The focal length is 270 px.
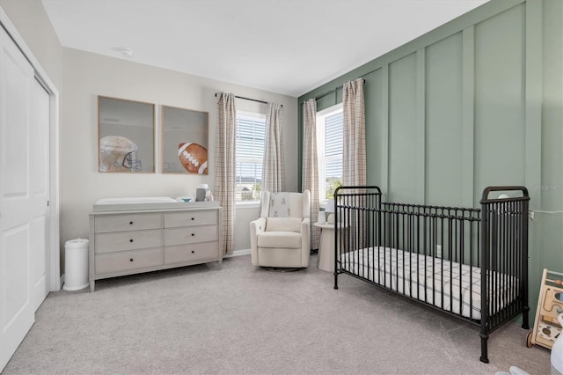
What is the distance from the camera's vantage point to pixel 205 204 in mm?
3152

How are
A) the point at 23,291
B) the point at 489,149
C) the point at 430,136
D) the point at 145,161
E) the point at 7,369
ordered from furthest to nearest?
the point at 145,161
the point at 430,136
the point at 489,149
the point at 23,291
the point at 7,369

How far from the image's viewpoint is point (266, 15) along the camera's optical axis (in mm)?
2324

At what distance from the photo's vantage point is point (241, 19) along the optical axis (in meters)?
2.38

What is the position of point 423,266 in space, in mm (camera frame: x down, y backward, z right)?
(627, -2146, 1131)

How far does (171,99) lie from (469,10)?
125 inches

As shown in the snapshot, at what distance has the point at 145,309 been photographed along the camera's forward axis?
2195 millimetres

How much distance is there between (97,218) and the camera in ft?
8.39

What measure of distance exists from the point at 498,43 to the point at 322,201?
260cm

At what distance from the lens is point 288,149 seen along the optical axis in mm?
4336

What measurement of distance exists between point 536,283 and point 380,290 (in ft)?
3.69

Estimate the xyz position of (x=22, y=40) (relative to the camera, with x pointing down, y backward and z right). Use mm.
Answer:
(-947, -1744, -1676)

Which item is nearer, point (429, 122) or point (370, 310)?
point (370, 310)

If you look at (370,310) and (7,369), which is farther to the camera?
(370,310)

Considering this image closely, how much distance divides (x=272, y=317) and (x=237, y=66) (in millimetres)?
2818

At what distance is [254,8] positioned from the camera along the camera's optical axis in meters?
2.23

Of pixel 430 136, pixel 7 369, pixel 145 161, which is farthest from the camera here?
pixel 145 161

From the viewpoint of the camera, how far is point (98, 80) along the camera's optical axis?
301 centimetres

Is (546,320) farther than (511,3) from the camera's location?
No

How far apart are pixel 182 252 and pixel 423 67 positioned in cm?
311

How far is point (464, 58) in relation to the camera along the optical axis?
2262mm

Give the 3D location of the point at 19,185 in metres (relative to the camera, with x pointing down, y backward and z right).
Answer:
(-0.01, -1.79, -1.74)

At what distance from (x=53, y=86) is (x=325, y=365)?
3.17 metres
